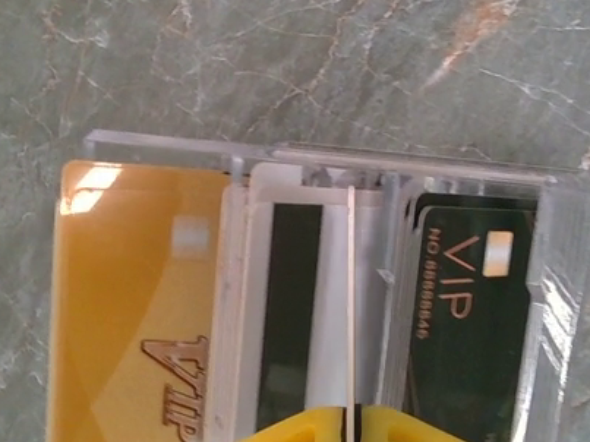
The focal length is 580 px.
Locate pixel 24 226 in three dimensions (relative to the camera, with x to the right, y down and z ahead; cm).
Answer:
(-9.8, 0.2, 21.7)

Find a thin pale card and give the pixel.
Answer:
(350, 296)

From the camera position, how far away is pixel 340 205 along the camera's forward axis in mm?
128

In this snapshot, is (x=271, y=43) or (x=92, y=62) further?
(x=92, y=62)

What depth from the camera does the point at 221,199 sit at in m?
0.14

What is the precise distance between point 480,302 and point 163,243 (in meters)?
0.07

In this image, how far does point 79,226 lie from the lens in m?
0.13

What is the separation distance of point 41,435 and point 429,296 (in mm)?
170

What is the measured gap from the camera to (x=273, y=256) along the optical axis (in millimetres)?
124

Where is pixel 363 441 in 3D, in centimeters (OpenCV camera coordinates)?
(0.9, 3.0, 7.7)

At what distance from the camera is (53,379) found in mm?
131

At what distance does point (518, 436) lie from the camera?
140 mm

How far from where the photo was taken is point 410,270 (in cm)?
12.4

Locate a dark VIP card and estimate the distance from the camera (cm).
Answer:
(467, 311), 13.1 cm

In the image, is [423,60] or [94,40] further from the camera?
[94,40]

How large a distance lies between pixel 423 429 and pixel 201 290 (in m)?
0.07

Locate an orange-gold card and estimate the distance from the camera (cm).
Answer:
(131, 340), 13.5 cm

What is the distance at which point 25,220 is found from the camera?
0.22 meters

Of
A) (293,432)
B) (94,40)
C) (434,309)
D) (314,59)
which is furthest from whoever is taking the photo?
(94,40)

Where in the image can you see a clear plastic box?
(562, 311)

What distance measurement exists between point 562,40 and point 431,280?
82 mm
